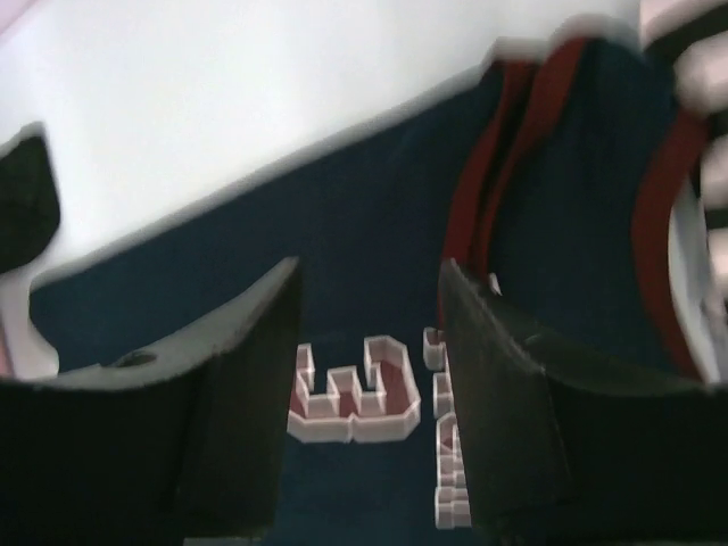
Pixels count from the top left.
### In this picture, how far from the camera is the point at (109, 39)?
Roughly 386 mm from the viewpoint.

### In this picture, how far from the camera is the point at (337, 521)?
Roughly 315 mm from the viewpoint.

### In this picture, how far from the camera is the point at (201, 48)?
Roughly 374 mm from the viewpoint.

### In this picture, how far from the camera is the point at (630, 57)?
Roughly 227 mm from the viewpoint.

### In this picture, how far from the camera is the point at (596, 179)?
Roughly 240 mm from the viewpoint.

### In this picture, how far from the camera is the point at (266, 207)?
Roughly 342 mm from the viewpoint.

